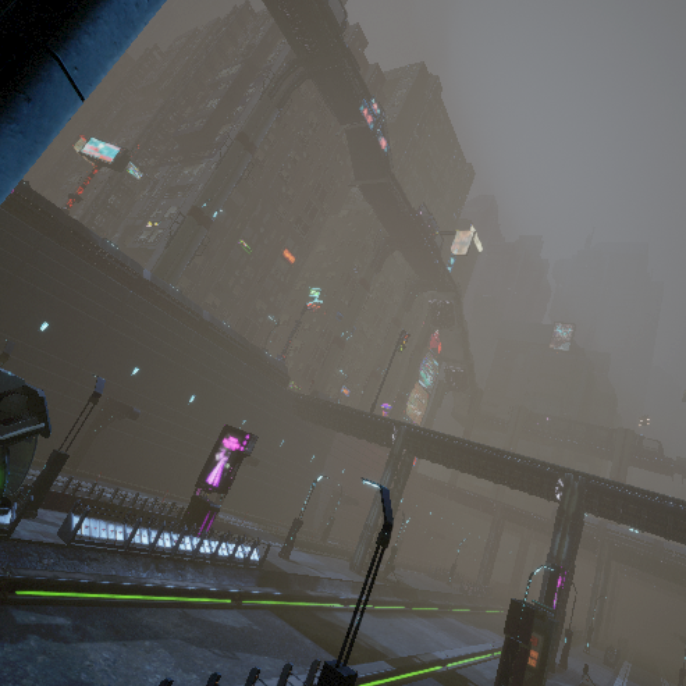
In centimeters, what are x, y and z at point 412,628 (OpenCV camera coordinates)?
(474, 1916, 3052)

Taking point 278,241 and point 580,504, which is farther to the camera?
point 278,241

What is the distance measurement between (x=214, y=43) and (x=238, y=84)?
485 inches

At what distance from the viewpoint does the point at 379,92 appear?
6552cm

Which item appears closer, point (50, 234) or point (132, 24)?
point (132, 24)

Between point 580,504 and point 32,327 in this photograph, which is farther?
point 580,504

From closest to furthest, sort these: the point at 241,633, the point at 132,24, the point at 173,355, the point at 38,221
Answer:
the point at 132,24
the point at 241,633
the point at 38,221
the point at 173,355

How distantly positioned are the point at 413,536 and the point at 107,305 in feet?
198

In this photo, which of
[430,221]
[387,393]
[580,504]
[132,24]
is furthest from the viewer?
[387,393]

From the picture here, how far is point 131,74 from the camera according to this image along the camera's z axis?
73740 mm

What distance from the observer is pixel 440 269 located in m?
64.2

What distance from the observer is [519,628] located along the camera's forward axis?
18844mm

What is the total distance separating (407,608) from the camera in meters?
35.0

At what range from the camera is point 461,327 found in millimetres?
72092

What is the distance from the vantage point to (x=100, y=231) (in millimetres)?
51371

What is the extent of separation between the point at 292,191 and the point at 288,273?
10.8 metres

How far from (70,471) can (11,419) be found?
64.8 ft

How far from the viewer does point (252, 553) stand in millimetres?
23654

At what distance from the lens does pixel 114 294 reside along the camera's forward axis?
3067 cm

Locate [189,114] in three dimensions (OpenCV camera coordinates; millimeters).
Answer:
(-19885, -29843, 57853)

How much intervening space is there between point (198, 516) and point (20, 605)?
9.47 meters

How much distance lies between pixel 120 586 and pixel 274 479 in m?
29.8

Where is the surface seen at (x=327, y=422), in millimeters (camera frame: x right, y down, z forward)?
(-1399, 7510, 42928)
